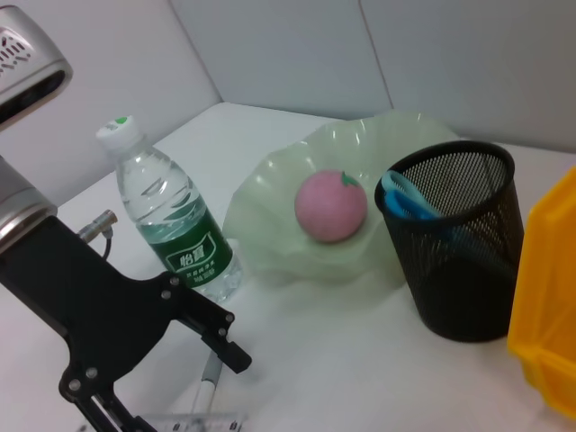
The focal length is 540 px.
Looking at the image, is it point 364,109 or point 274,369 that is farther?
point 364,109

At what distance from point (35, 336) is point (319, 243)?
311mm

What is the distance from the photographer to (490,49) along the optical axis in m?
0.480

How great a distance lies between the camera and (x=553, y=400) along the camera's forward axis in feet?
0.873

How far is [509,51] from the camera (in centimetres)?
46.7

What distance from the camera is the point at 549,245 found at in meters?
0.249

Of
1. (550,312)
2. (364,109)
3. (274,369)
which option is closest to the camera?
(550,312)

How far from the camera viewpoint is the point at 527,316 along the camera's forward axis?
0.856 ft

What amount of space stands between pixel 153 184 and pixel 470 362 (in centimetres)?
26.3

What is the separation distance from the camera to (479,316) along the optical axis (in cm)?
34.0

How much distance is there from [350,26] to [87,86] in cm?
43.5

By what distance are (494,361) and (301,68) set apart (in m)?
0.476

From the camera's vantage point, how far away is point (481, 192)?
36.2 centimetres

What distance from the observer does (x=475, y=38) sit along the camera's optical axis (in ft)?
1.588

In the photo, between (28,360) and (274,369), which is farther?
(28,360)

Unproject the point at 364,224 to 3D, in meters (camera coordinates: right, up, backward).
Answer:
(0.063, -0.006, -0.490)

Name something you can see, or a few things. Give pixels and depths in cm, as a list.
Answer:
- pen [209,386]: 39.8 cm
- pale green fruit plate [271,180]: 54.1 cm
- pink peach [330,205]: 46.1 cm
- bottle [172,217]: 43.6 cm

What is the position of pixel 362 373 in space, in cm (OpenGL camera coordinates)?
(4.5, -10.4, -36.5)
